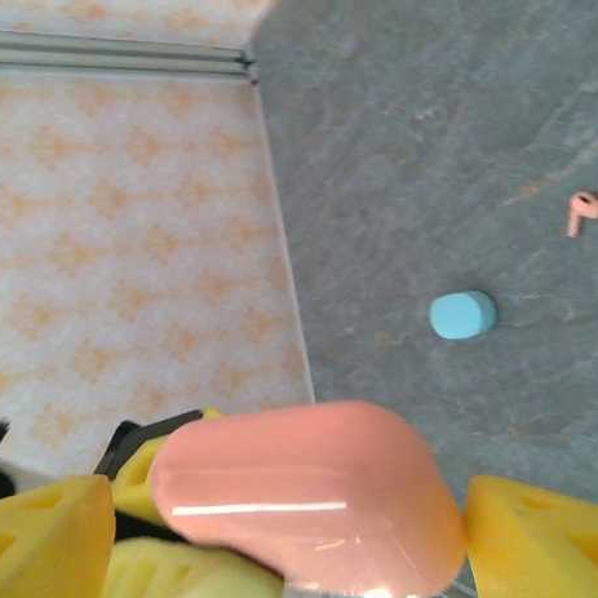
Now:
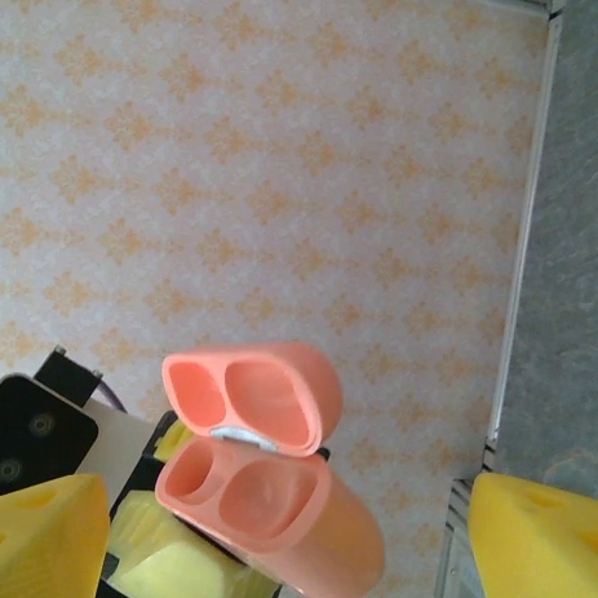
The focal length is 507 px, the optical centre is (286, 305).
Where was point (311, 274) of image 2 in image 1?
[102, 373]
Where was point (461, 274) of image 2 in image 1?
[251, 324]
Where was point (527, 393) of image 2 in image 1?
hidden
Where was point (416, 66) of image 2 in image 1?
[146, 149]
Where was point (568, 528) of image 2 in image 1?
on the gripper
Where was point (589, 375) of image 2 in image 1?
[370, 389]
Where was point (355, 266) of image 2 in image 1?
[146, 350]
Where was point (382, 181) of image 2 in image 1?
[147, 262]
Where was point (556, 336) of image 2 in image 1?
[338, 361]
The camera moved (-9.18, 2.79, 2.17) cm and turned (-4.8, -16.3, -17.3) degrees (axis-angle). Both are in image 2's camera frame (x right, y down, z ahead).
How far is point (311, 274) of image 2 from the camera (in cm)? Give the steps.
Same point in image 1: (102, 373)
Lens distortion: small
Without the rotation = (102, 373) rotated by (4.8, 16.3, 17.3) degrees = (247, 295)
Disparity in x = 247 - 311 = -64 px
Pixels from centre = 247 - 286 = -39 px
Depth = (focal length * move right - pixels from centre * move ahead) / disparity = (507 * (-9.18) - (-39) * 2.17) / (-64) = (-4654.26 - (-84.63)) / (-64) = -4569.63 / (-64) = 71.4 cm
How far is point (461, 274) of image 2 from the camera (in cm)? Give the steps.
Same point in image 1: (251, 324)
Lens distortion: small
Without the rotation = (251, 324) rotated by (4.8, 16.3, 17.3) degrees = (397, 292)
Disparity in x = 397 - 461 = -64 px
Pixels from centre = 397 - 286 = 111 px
Depth = (focal length * move right - pixels from centre * move ahead) / disparity = (507 * (-9.18) - 111 * 2.17) / (-64) = (-4654.26 - 240.87) / (-64) = -4895.13 / (-64) = 76.5 cm
